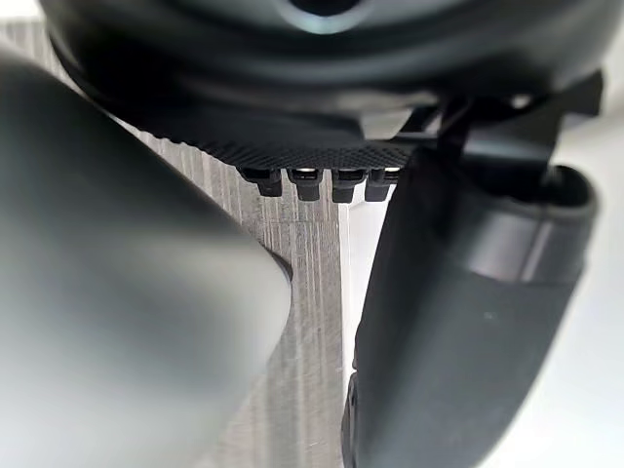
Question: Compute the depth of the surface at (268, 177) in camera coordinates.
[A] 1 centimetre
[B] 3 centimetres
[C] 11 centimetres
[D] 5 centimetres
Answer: C

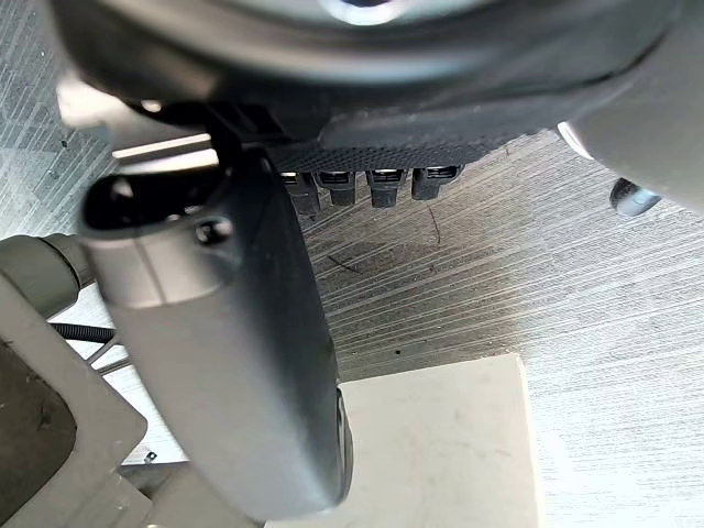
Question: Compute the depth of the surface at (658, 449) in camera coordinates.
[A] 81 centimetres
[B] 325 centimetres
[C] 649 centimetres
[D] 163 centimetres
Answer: A

